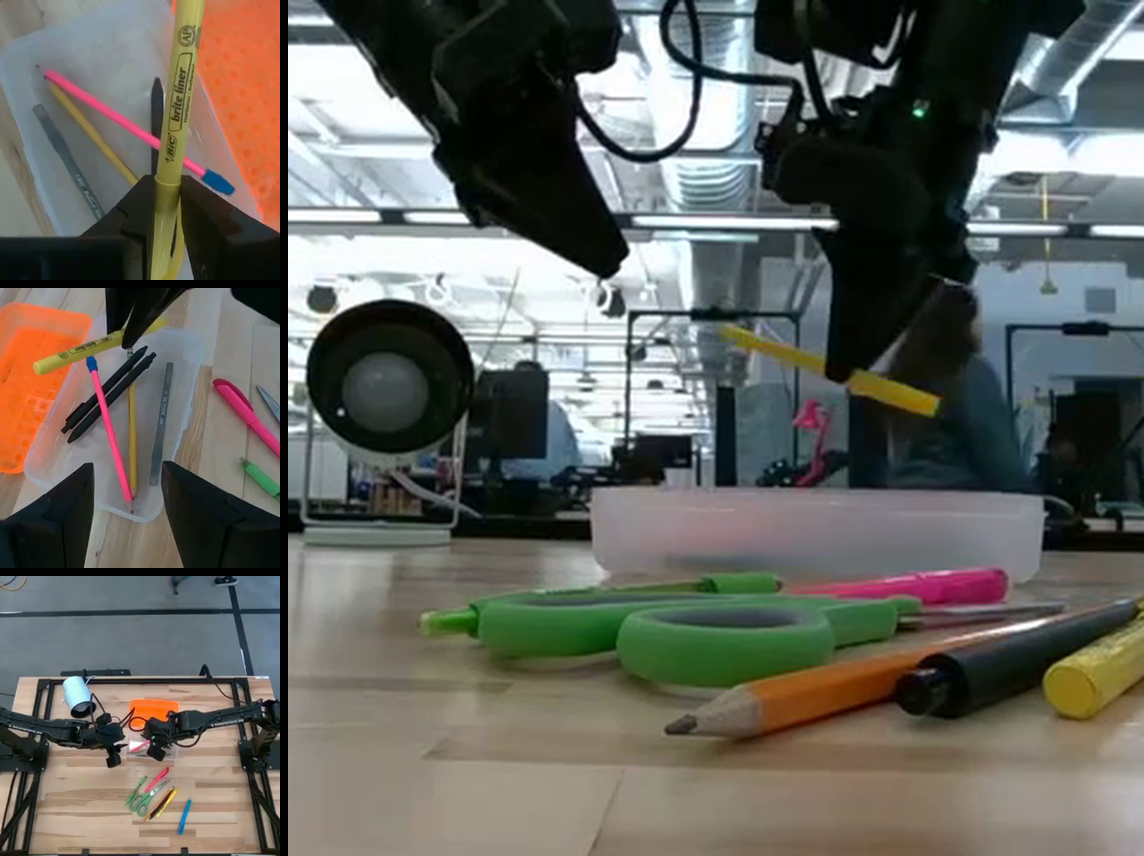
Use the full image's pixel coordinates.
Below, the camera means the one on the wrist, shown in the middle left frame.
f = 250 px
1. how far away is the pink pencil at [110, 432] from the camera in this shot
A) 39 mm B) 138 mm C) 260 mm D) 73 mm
C) 260 mm
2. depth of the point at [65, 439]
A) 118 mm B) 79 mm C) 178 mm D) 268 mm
D) 268 mm
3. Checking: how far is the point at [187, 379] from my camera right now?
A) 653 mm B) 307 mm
B) 307 mm
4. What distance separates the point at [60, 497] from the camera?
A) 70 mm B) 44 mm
A) 70 mm
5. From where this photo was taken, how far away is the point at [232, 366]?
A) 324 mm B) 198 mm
A) 324 mm
